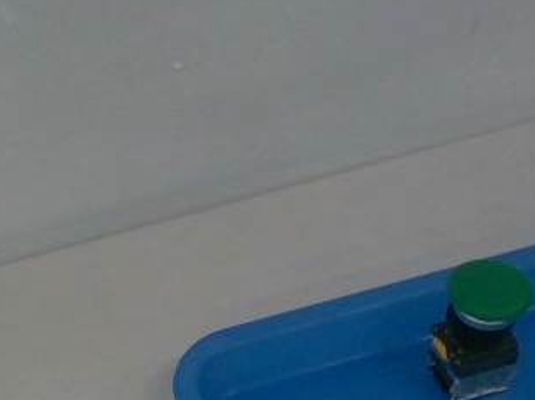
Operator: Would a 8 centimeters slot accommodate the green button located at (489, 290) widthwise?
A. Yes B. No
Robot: A
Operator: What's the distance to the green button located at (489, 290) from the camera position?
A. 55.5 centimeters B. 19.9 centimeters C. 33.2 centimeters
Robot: C
